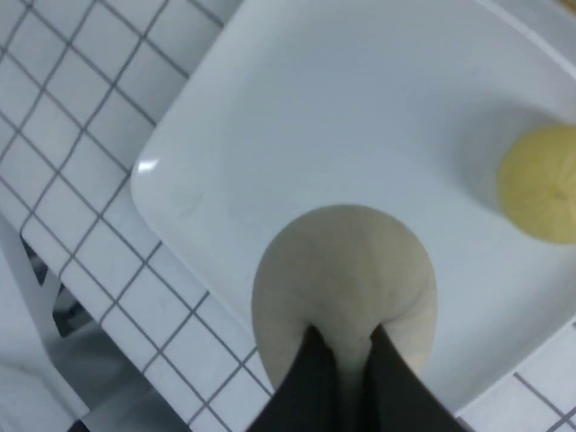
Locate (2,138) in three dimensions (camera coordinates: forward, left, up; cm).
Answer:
(45.0, 22.6, 6.2)

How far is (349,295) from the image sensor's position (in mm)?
108

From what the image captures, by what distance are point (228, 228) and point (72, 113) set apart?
160mm

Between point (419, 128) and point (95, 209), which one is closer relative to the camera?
point (419, 128)

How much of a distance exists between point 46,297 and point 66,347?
43mm

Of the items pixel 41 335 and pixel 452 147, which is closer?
pixel 452 147

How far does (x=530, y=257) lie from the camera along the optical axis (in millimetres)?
278

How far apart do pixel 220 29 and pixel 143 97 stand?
7.4 cm

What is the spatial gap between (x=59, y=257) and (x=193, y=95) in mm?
175

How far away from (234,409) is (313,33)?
0.247 m

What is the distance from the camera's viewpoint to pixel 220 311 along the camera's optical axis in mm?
367

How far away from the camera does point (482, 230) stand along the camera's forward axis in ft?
0.949

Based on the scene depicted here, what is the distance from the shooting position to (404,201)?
0.308m

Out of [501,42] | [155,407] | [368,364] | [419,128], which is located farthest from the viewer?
[155,407]

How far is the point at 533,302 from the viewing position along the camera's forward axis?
0.903 ft

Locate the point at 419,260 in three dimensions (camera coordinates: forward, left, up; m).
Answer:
(0.129, -0.032, -0.011)

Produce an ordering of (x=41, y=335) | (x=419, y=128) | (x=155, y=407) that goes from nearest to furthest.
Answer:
(x=419, y=128) → (x=155, y=407) → (x=41, y=335)

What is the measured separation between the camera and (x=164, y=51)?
38.3 centimetres

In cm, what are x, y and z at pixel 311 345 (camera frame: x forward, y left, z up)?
(10.3, -0.4, -2.5)

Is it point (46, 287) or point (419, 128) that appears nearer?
point (419, 128)

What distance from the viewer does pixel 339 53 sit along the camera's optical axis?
0.323 m

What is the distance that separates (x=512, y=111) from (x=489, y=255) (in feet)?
0.253

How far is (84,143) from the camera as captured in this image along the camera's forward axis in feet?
1.360
